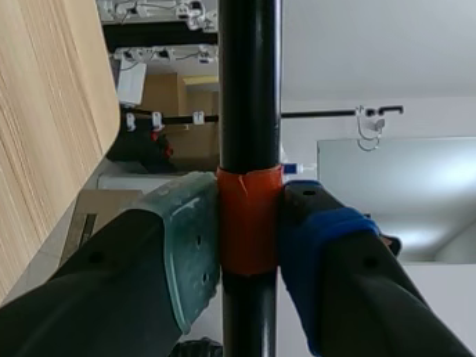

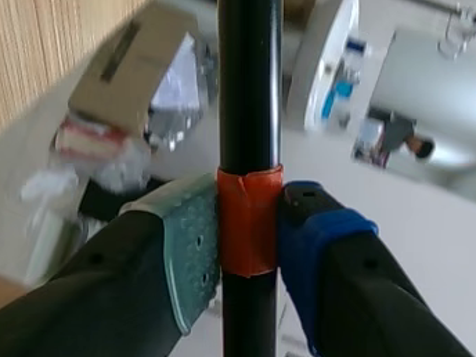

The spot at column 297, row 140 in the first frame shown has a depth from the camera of two hundred fifty-eight centimetres.
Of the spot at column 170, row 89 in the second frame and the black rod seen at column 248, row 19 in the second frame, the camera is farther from the spot at column 170, row 89 in the second frame.
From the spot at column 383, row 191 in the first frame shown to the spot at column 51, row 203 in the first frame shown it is two hundred twelve centimetres.
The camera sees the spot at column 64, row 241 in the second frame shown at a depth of two hundred seventeen centimetres.
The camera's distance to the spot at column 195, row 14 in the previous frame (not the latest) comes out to one hundred seventy-two centimetres.
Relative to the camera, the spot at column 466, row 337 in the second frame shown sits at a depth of two hundred twelve centimetres.
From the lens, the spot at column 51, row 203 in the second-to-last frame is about fifty-one centimetres away.
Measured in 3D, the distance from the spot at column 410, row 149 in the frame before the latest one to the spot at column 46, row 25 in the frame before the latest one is two hundred twenty-one centimetres.
